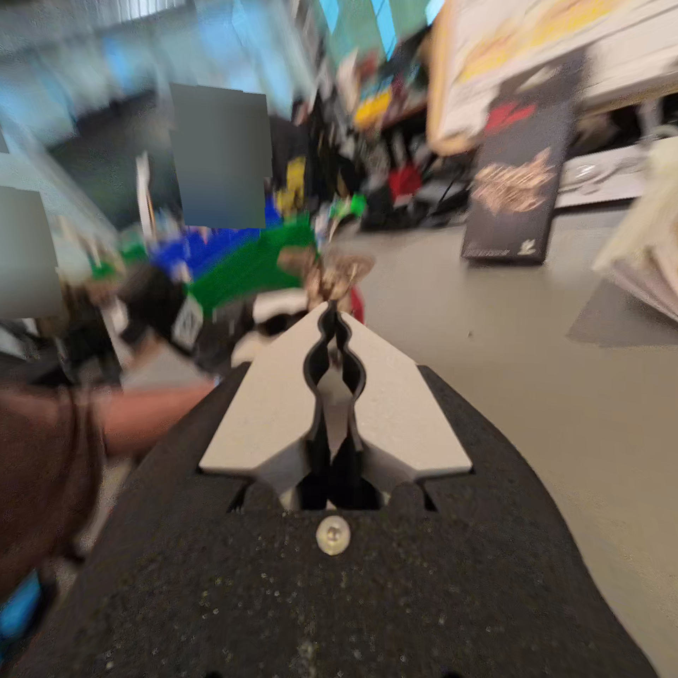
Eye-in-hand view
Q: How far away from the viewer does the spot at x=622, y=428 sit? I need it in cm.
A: About 18.2cm from the camera.
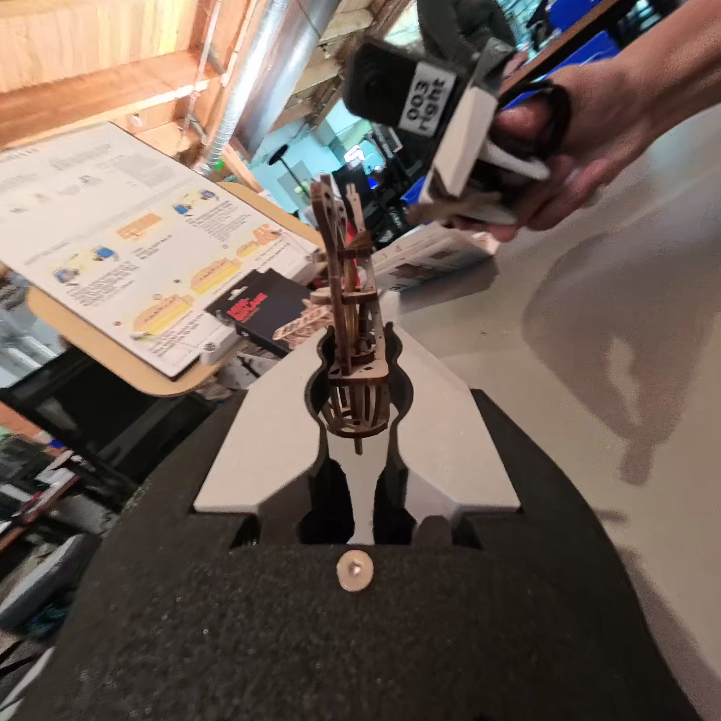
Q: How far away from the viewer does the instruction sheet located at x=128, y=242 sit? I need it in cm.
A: About 40.8cm from the camera.
